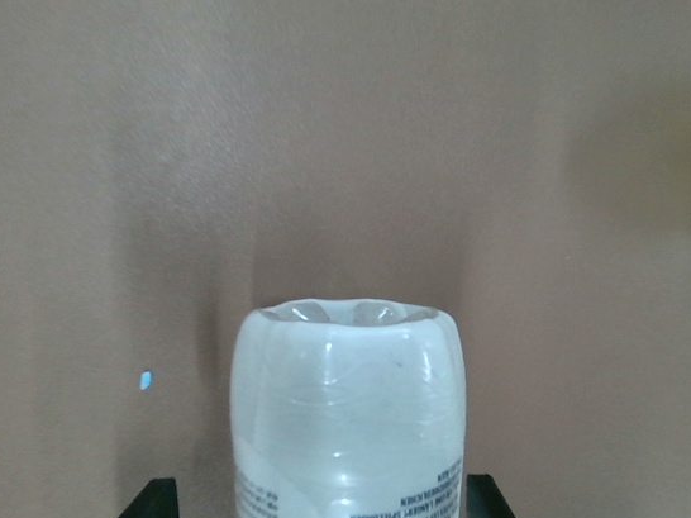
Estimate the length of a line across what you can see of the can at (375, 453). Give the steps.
Real span ≈ 6.8 cm
Endpoints: (233, 453), (463, 453)
Span in pixels = 463 − 233 = 230 px
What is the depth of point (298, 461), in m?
0.130
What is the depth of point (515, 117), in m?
0.192
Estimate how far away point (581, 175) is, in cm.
20.1
